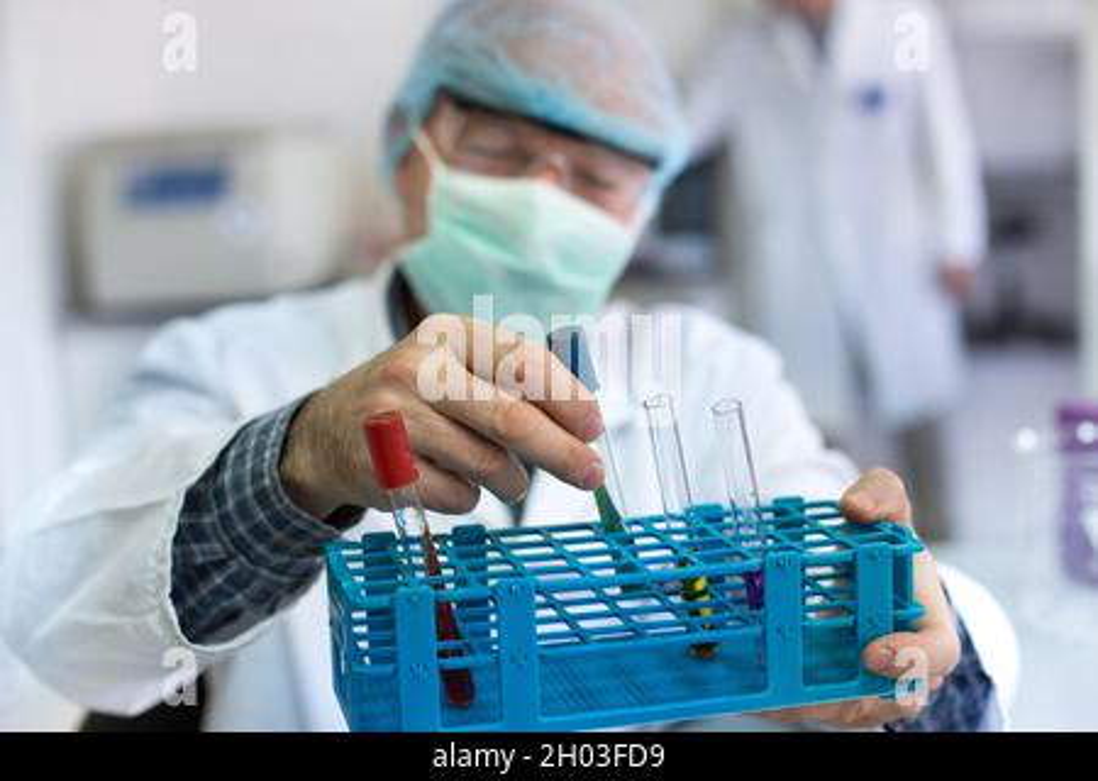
Would a ruler show the empty glass test tube located at <742, 489> as wider than 1 inch? Yes or no? no
What does the test tube located at <411, 528> measure lengthwise? No need to be exact. Answer in a sentence. That's around 5 inches.
Between the test tube located at <411, 528> and the empty glass test tube located at <742, 489>, how far is it? No need to be exact. Tell me briefly. Best guess: 6 inches.
How much length does the empty glass test tube located at <742, 489> have? No need to be exact. Answer in a sentence. I'd say 4 inches.
Which one's nearer, the eyeglasses located at <542, 154> or the empty glass test tube located at <742, 489>? Answer in a sentence. The empty glass test tube is in front.
From this vantage point, how far off is the surgical face mask located at <516, 250>? No need to be exact. Tell me briefly. Close to 48 inches.
Camera distance of the test tube located at <411, 528>? No need to be exact. Answer in a sentence. Its depth is about 33 inches.
